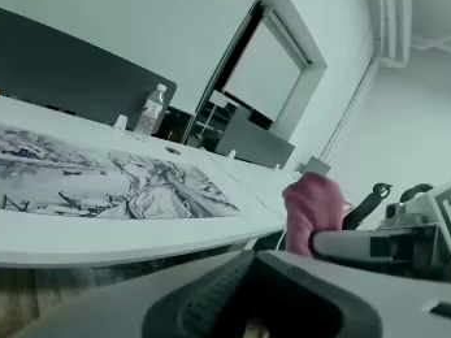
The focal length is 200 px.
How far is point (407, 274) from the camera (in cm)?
14.3
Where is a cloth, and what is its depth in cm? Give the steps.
Location: (315, 202)
Opposite edges: (287, 215), (342, 212)
Size in pixels = √((342 - 287)² + (215 - 212)²) = 55 px
Real size ≈ 5.9 cm
Depth = focal length × real size / size in pixels = 200 × 5.9 / 55 = 21.5 cm
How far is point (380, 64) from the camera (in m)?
2.502
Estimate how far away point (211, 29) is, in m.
0.922
